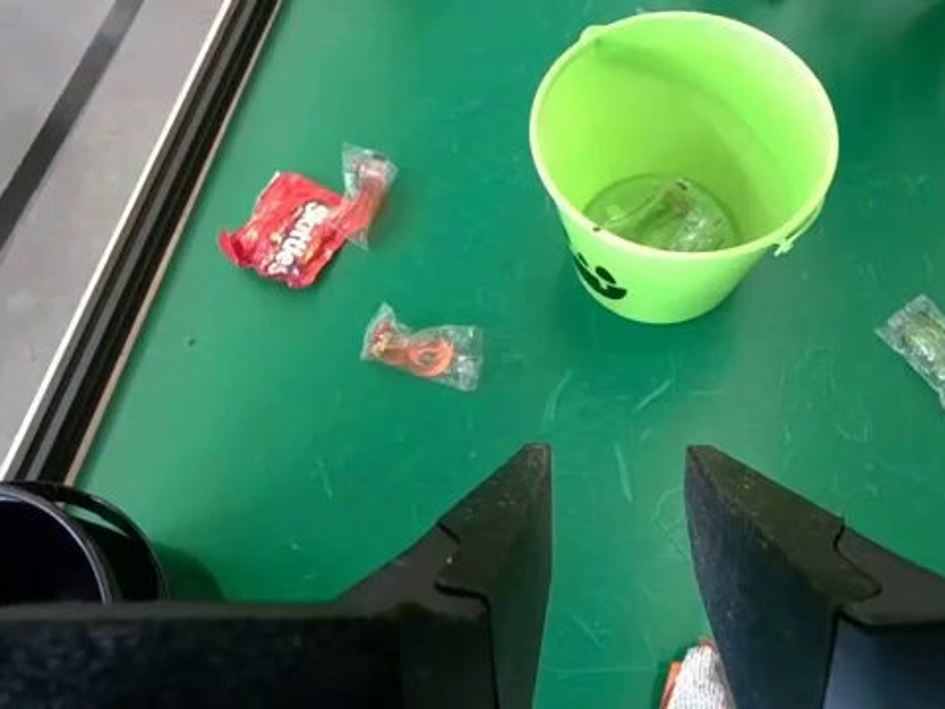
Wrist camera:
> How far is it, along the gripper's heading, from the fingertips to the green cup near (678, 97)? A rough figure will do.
Roughly 12 in.
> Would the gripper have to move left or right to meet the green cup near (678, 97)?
Right.
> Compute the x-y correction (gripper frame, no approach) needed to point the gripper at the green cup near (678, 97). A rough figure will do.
2 in to the right / 3 in up.
